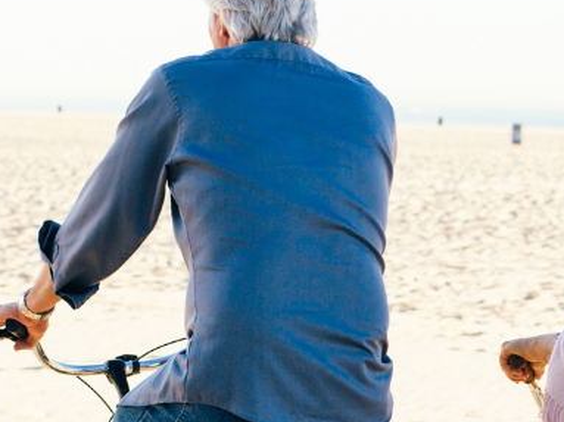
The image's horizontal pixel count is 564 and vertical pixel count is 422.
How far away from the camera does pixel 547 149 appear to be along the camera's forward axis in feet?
132

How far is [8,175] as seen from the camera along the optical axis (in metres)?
27.3

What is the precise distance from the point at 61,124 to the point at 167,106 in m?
59.5

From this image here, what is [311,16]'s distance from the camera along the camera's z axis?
2775mm

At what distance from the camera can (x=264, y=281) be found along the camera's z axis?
8.46 feet

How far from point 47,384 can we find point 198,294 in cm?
620

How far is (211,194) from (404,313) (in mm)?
9204

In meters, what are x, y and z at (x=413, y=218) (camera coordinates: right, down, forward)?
(1.49, 0.08, 19.40)

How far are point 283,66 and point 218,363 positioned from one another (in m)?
0.47

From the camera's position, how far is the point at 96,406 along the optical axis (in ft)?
26.4

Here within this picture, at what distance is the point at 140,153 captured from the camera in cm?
267

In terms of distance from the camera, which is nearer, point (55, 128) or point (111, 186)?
point (111, 186)

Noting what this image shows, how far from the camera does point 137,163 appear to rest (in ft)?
8.78

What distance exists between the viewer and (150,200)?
8.89 ft

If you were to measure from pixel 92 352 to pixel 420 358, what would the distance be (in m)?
1.91

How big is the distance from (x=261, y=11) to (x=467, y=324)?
8.68 metres

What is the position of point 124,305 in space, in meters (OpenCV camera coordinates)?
(-1.09, 0.66, 12.00)

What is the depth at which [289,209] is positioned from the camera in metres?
2.60

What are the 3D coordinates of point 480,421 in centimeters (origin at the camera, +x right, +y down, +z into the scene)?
(92, 98, 790)
